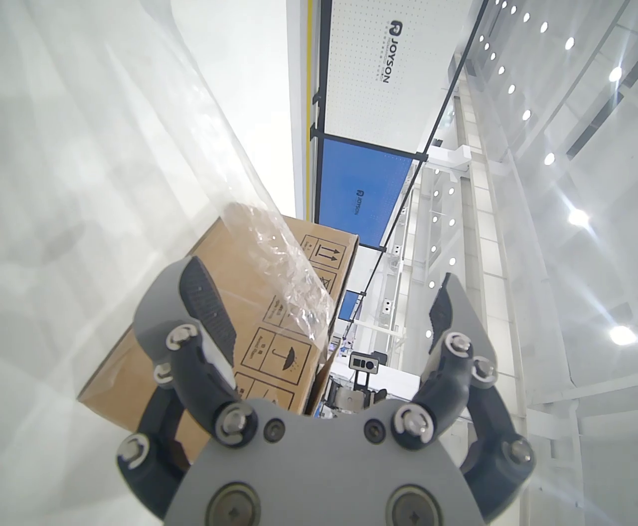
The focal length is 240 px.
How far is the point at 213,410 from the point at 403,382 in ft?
19.05

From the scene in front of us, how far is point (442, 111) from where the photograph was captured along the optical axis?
195.7cm

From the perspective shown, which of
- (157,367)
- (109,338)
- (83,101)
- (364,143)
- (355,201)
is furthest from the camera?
(355,201)

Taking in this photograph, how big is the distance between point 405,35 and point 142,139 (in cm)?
223.6

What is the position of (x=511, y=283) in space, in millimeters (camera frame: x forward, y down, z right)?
(5344, 470, 4286)

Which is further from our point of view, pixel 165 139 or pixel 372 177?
pixel 372 177

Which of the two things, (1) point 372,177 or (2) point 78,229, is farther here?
(1) point 372,177

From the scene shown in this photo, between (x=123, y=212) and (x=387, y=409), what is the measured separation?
21.2 cm

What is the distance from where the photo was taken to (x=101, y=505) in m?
0.20

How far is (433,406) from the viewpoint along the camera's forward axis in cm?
6.2

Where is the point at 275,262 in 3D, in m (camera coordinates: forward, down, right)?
(0.157, 0.000, -0.032)

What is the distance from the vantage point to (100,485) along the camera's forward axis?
19.8cm

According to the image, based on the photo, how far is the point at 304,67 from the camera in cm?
177.6

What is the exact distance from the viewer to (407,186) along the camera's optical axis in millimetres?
2567

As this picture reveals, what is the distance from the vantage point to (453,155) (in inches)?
234.87

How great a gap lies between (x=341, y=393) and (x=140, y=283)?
1.342 feet

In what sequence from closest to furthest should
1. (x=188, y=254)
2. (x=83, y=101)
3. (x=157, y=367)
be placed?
1. (x=157, y=367)
2. (x=83, y=101)
3. (x=188, y=254)

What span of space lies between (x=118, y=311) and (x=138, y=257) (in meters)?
0.05

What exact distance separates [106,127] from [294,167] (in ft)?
7.45

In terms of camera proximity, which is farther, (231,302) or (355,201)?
(355,201)

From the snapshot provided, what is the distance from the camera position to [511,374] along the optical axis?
4708 mm

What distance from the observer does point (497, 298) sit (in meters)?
5.19

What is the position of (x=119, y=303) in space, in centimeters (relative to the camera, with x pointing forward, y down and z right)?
(18.7, 3.3, -16.8)
